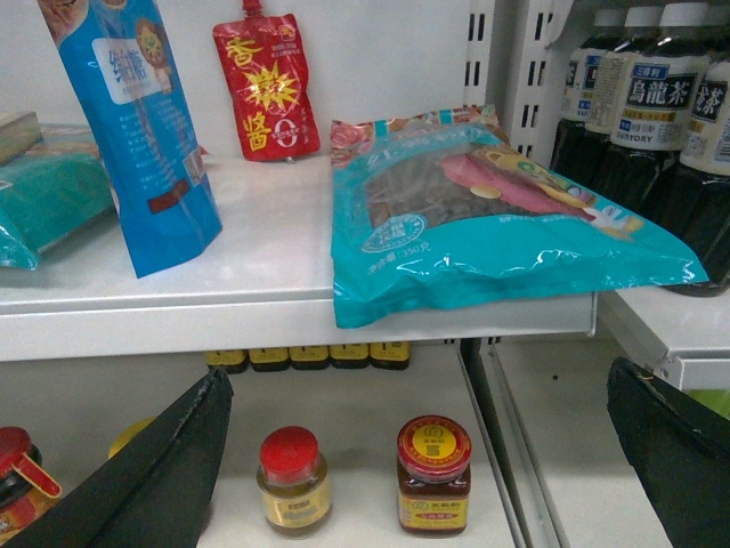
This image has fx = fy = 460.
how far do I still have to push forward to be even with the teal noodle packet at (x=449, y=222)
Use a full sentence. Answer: Only counting the approach direction, the teal noodle packet at (x=449, y=222) is forward of the fingertip plane by 18.5 centimeters.
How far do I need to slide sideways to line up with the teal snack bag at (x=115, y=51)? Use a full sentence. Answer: I need to move sideways to line up with the teal snack bag at (x=115, y=51), and the move is 15.2 centimeters to the left.
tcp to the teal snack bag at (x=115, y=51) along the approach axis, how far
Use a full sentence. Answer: The teal snack bag at (x=115, y=51) lies ahead of the gripper tips, along the gripper axis, by 21.1 centimeters.
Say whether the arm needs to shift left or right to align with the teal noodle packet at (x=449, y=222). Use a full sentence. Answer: To grasp the teal noodle packet at (x=449, y=222), the jaws have to slide right.
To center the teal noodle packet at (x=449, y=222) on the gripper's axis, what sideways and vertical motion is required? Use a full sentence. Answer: The sideways and vertical offset from the gripper's axis to the teal noodle packet at (x=449, y=222) is 3.8 centimeters to the right and 3.8 centimeters down.
